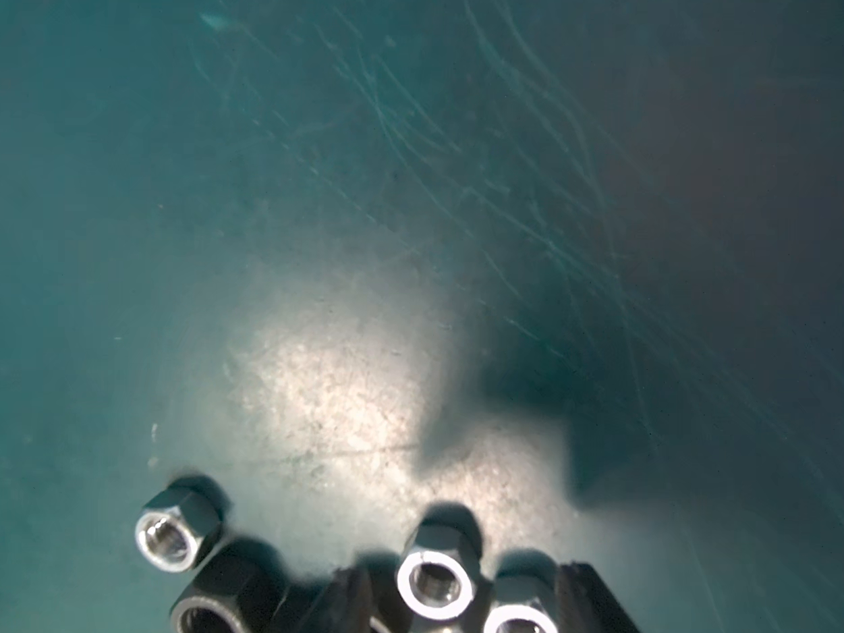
### How wide do my fingers need to spread to hold the hex nut at column 177, row 531? Report lengths in cm. A rough figure will do.
2 centimetres

